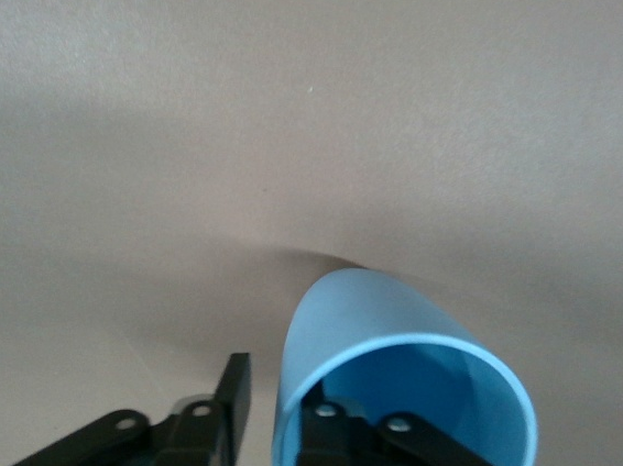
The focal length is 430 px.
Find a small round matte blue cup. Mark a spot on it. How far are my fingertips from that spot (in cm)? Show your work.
Where the fingertips would meet: pixel (273, 396), depth ≈ 16.4 cm
Small round matte blue cup: pixel (391, 367), depth ≈ 21.1 cm
Ahead = object depth − fingertip depth = 21.1 − 16.4 = 4.7 cm
Right of the fingertips ≈ 5.5 cm
Down from the fingertips ≈ 0.3 cm
Distance = √(ahead² + right² + down²) = √(4.7² + 5.5² + 0.3²) = 7.2 cm
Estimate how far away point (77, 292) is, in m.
0.211
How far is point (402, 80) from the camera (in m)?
0.195
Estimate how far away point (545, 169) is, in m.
0.206
